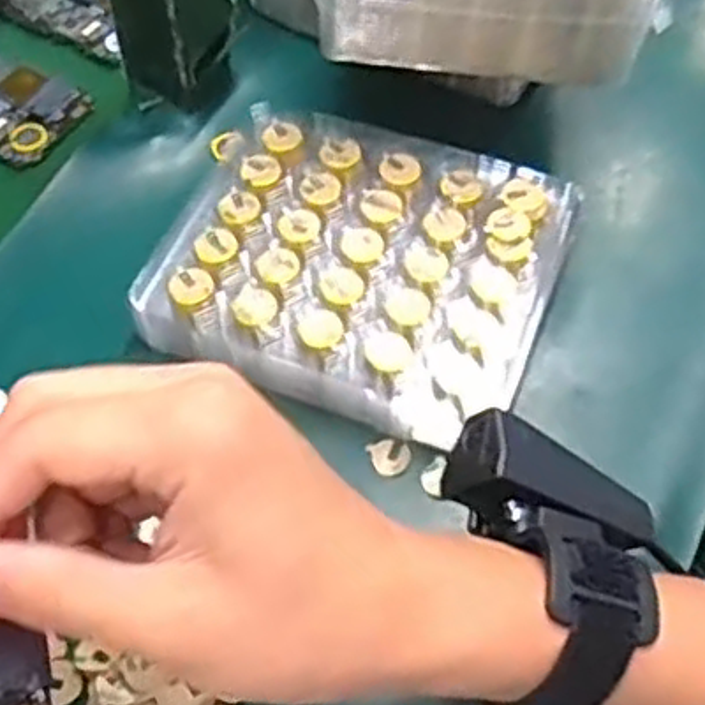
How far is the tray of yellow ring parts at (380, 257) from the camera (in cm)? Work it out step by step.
Opposite edges: (185, 209), (538, 335)
Physical span ≈ 18.0 cm
Apparent span = sqrt((538 - 185)^2 + (335 - 209)^2) = 375 px
Focal length ≈ 1020 px
Distance from the camera = focal length * physical span / apparent span = 1020 * 18.0 / 375 = 49.0 cm
